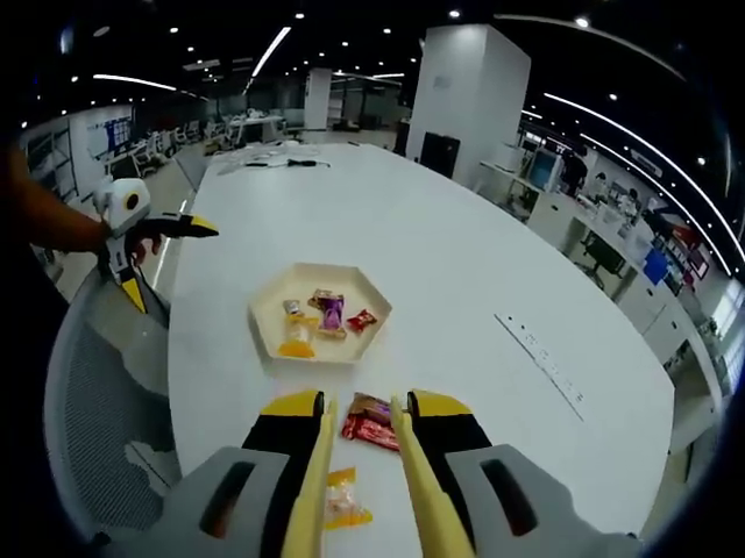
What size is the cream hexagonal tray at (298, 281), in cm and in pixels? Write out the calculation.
Actual size ≈ 21.3 cm
Edge pixels: (251, 309), (386, 316)
Size in pixels = √((386 − 251)² + (316 − 309)²) = 135 px
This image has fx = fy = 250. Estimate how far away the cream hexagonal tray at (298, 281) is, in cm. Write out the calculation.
Depth = focal length × actual size / size in pixels = 250 × 21.3 / 135 = 39.4 cm
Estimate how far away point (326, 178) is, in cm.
91.2
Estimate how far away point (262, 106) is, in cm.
458.9
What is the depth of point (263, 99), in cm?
448.3
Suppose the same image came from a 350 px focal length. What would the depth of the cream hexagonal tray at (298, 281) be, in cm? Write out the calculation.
Depth = focal length × actual size / size in pixels = 350 × 21.3 / 135 = 55.2 cm
